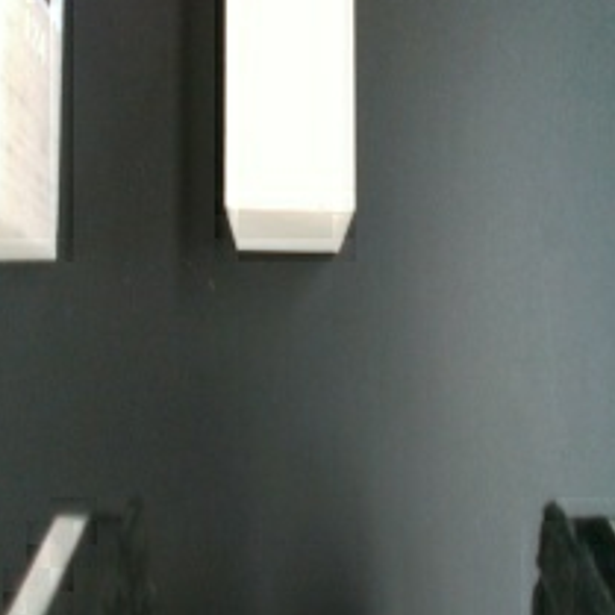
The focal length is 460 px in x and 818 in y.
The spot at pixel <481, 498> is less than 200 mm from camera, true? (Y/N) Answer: Y
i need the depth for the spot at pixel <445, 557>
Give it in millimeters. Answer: Maybe 135 mm.
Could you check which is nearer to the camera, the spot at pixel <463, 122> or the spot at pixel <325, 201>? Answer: The spot at pixel <325, 201>.
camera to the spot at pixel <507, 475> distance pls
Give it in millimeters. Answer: 138 mm or so.
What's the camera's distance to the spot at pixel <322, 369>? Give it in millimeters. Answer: Roughly 138 mm from the viewpoint.
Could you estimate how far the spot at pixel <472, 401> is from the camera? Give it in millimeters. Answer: The camera is 139 mm from the spot at pixel <472, 401>.
